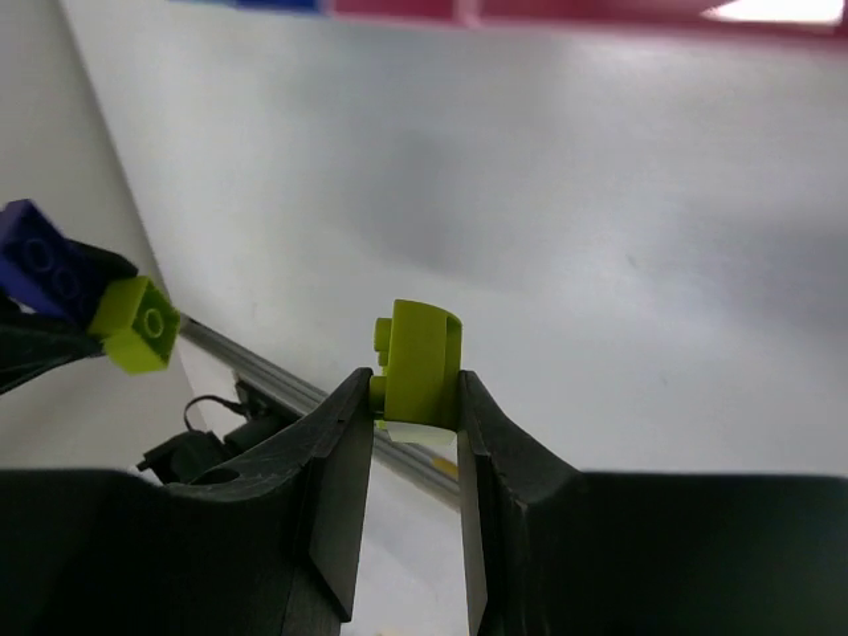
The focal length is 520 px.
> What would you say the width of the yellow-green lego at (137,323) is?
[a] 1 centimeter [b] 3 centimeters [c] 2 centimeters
b
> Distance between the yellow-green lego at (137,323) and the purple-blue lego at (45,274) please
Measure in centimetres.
4 centimeters
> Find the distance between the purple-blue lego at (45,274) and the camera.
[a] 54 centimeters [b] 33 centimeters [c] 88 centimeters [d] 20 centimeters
d
